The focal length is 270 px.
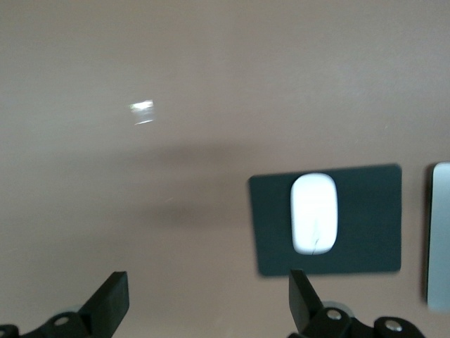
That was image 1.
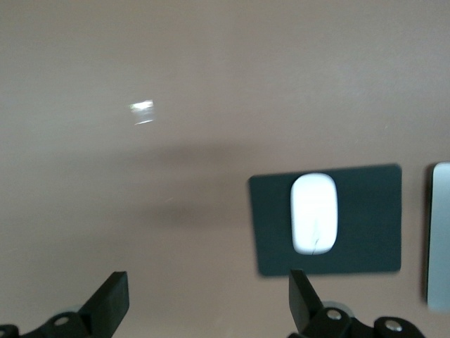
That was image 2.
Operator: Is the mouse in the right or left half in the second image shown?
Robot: right
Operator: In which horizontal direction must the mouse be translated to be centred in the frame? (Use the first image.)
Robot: left
